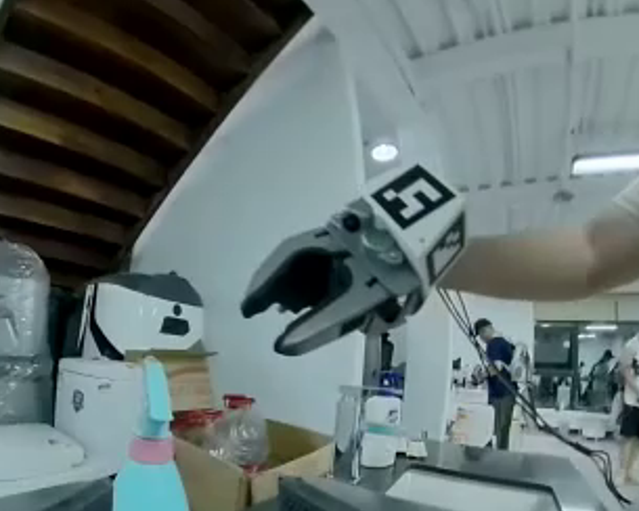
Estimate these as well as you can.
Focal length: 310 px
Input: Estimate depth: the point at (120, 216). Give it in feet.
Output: 6.2
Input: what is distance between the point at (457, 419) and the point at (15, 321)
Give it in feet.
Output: 5.5
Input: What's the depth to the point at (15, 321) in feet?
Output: 2.3
